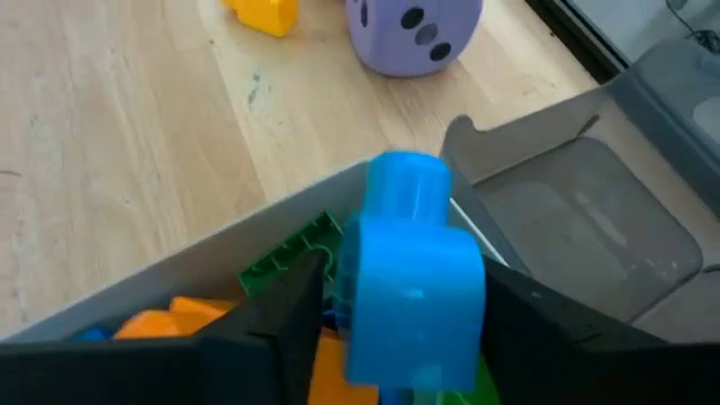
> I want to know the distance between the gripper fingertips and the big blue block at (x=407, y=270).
It measures 2.7 cm.
